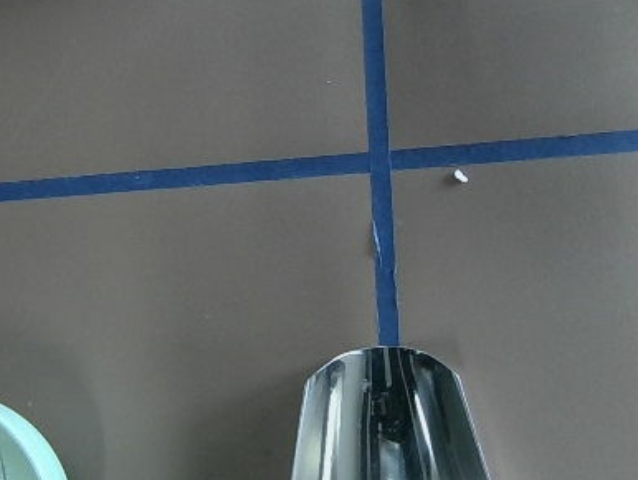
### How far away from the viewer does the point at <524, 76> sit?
About 36.4 cm

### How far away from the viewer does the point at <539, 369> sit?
About 35.3 cm

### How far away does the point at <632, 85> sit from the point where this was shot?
About 35.5 cm

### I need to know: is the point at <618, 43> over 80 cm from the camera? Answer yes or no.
No

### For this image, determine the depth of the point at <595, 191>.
About 35.5 cm

